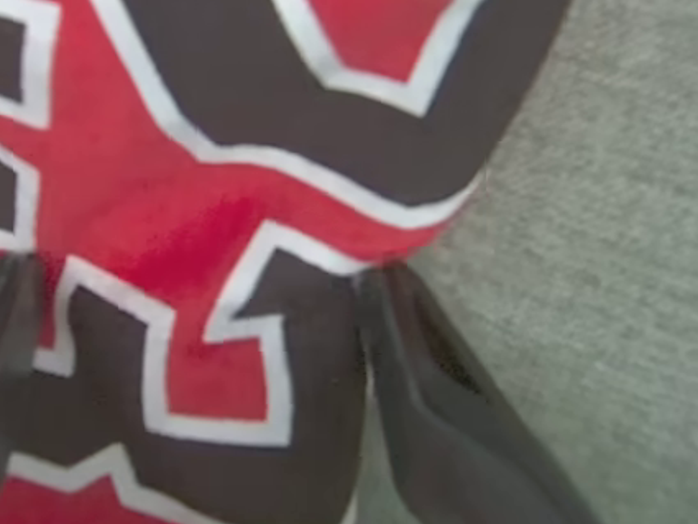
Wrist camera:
Question: Depth to the spot at pixel (339, 58), please. No need to be exact. Answer in a sentence.
Answer: The spot at pixel (339, 58) appears at a camera distance of 84 millimetres.

Question: Quick check: how far is the spot at pixel (122, 217) from the spot at pixel (493, 266)? No need to be exact. Answer in a sentence.
Answer: The vector from the spot at pixel (122, 217) to the spot at pixel (493, 266) has a length of 44 millimetres.

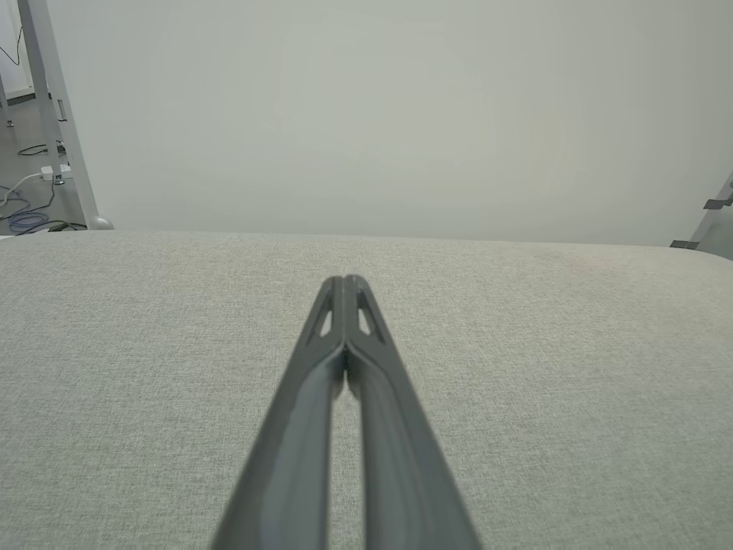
Question: Depth to the spot at pixel (579, 451), please. No need to be exact. Answer in a sentence.
Answer: The spot at pixel (579, 451) appears at a camera distance of 252 millimetres.

Question: Quick check: how far is the spot at pixel (242, 276) from the spot at pixel (579, 451)? No need to be exact. Answer in a sentence.
Answer: The vector from the spot at pixel (242, 276) to the spot at pixel (579, 451) has a length of 303 millimetres.

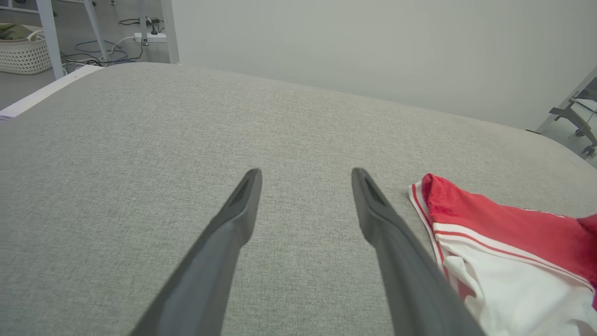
Question: Depth to the spot at pixel (336, 179), please. No need to be exact. Answer in a sentence.
Answer: The spot at pixel (336, 179) appears at a camera distance of 258 millimetres.

Question: Quick check: how far is the spot at pixel (355, 157) from the spot at pixel (333, 167)? No need to be exact. Answer in a sentence.
Answer: The vector from the spot at pixel (355, 157) to the spot at pixel (333, 167) has a length of 39 millimetres.

